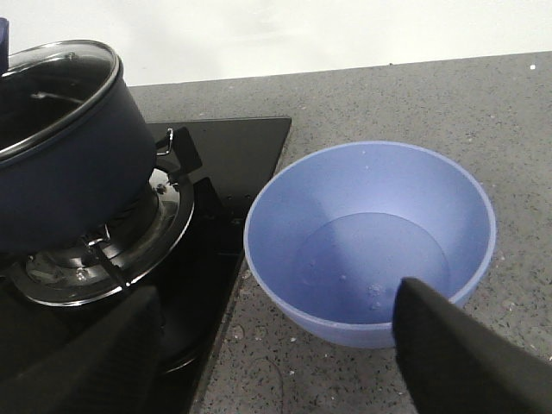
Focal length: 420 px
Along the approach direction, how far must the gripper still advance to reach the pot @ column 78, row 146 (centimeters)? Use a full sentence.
For the fingertips to be even with the pot @ column 78, row 146, the arm must advance 17 centimeters.
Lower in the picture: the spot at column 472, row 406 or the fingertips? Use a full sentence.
In the picture, the spot at column 472, row 406 appears lower than the fingertips.
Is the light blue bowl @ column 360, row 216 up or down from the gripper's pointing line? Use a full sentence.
In the gripper's own frame, the vertical direction toward the light blue bowl @ column 360, row 216 is down.
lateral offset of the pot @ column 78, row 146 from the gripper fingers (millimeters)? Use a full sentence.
In the left-right direction, the pot @ column 78, row 146 is displaced from the claw by 129 millimeters left.
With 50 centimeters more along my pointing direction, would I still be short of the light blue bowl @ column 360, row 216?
No
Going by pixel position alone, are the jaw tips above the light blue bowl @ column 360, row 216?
No.
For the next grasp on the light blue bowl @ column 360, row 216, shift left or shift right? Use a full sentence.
The light blue bowl @ column 360, row 216 lies to the gripper's right.
